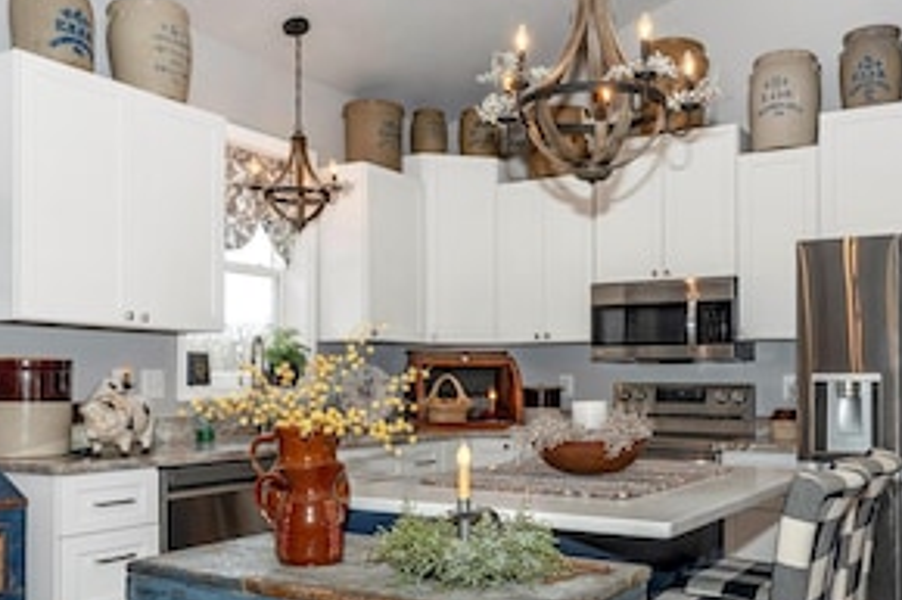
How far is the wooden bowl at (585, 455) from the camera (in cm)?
291.4
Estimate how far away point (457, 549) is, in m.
1.747
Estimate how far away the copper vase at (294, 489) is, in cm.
186.3
